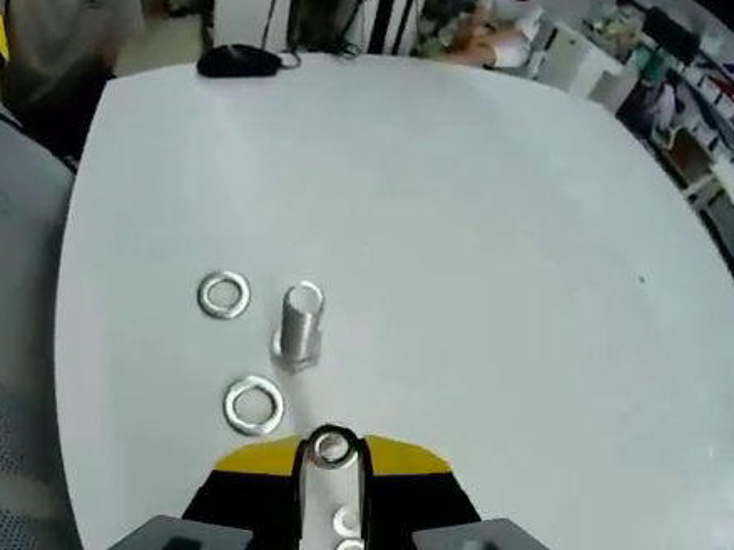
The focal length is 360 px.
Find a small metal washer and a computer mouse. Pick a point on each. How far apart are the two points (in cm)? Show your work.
Small metal washer: at (249, 383), depth ≈ 20.1 cm
Computer mouse: at (223, 61), depth ≈ 38.3 cm
Difference in the image plane ≈ 35.7 cm
Depth difference = 38.3 - 20.1 = 18.2 cm
Straight-line distance = sqrt(difference in the image plane^2 + depth difference^2) = sqrt(35.7^2 + 18.2^2) = 40.1 cm
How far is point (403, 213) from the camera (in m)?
0.295
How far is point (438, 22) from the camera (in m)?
2.099
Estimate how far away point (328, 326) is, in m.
0.230
